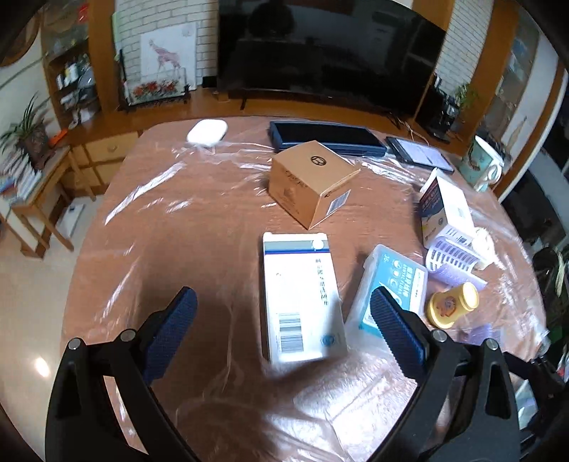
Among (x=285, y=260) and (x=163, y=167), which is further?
(x=163, y=167)

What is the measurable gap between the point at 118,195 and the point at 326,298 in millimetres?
236

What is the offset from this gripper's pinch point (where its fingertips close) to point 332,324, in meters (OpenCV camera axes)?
(0.033, 0.025, 0.000)

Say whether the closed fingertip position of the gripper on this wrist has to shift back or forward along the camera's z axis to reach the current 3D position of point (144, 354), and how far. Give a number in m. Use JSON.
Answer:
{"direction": "back", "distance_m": 0.075}

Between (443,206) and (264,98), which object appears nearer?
(443,206)

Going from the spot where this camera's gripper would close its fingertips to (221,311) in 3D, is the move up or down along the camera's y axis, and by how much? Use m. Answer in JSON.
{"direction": "down", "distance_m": 0.021}

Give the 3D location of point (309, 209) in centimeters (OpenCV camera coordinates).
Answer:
(2.2, -1.9, 17.7)

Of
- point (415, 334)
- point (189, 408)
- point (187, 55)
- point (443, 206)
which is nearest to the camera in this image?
point (415, 334)

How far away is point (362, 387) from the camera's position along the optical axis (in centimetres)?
12.0

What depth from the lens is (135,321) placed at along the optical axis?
127mm

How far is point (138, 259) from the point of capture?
0.156 metres

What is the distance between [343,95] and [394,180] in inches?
41.79

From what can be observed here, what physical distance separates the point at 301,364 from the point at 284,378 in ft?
0.050

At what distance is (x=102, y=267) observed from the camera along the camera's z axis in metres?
0.145

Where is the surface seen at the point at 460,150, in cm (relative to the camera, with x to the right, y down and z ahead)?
(141.6, -65.4, 122.2)

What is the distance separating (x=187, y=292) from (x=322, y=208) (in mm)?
124

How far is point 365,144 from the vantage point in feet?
0.858

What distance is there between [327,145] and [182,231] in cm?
19.0

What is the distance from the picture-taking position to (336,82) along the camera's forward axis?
956 millimetres

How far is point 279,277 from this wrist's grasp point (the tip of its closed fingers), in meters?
0.017

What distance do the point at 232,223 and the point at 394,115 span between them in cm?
148.7

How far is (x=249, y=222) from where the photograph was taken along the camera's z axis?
19.1cm

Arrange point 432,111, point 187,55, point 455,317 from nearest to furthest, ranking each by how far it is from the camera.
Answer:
1. point 455,317
2. point 187,55
3. point 432,111

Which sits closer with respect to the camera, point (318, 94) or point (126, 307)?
point (126, 307)

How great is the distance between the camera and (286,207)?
199 millimetres

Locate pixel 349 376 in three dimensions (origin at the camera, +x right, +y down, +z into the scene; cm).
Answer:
(4.7, 10.1, 12.5)

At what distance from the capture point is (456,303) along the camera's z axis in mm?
127
